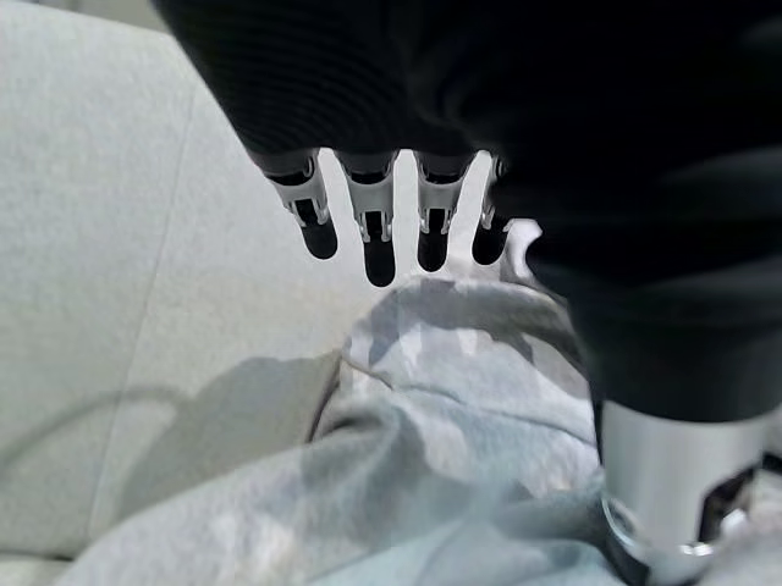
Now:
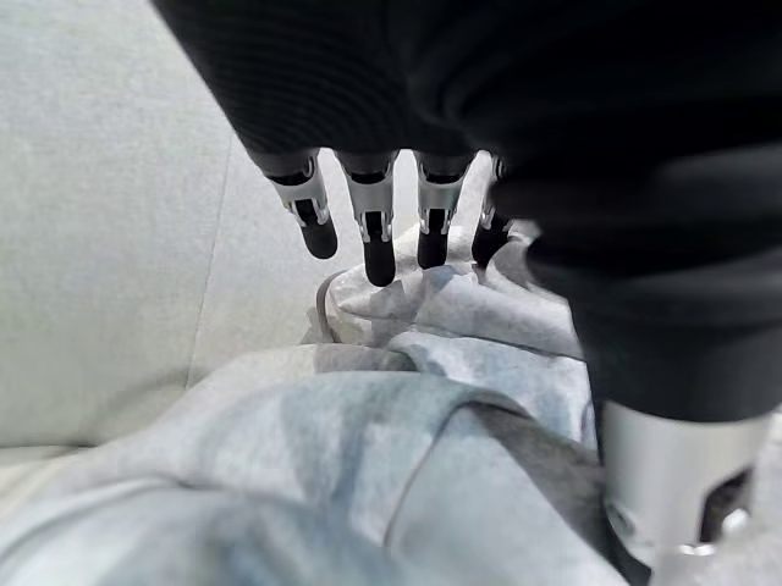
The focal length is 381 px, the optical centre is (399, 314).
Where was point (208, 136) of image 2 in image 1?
[141, 220]
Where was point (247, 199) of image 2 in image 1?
[182, 284]
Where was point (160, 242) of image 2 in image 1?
[76, 331]
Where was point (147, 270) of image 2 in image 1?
[58, 362]
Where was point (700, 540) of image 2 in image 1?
on the gripper
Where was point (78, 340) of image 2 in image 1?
out of view
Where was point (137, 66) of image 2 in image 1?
[65, 151]
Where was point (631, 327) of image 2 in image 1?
on the gripper
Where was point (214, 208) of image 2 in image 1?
[143, 293]
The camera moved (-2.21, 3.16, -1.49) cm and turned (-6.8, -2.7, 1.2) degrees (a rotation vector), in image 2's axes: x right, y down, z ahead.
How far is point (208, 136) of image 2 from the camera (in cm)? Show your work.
Match in image 1: (141, 220)
Lens distortion: small
Without the rotation = (141, 220) rotated by (6.8, 2.7, -1.2) degrees = (155, 179)
Disparity in x = 155 - 208 = -53 px
Pixels from centre = 155 - 399 = -244 px
Depth = (focal length * move right - pixels from centre * move ahead) / disparity = (381 * (-2.21) - (-244) * (-1.49)) / (-53) = (-842.01 - 363.56) / (-53) = -1205.57 / (-53) = 22.7 cm
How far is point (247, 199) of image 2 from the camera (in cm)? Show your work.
Match in image 1: (182, 284)
Lens distortion: small
Without the rotation = (182, 284) rotated by (6.8, 2.7, -1.2) degrees = (201, 244)
Disparity in x = 201 - 247 = -46 px
Pixels from centre = 201 - 399 = -198 px
Depth = (focal length * move right - pixels from centre * move ahead) / disparity = (381 * (-2.21) - (-198) * (-1.49)) / (-46) = (-842.01 - 295.02) / (-46) = -1137.03 / (-46) = 24.7 cm
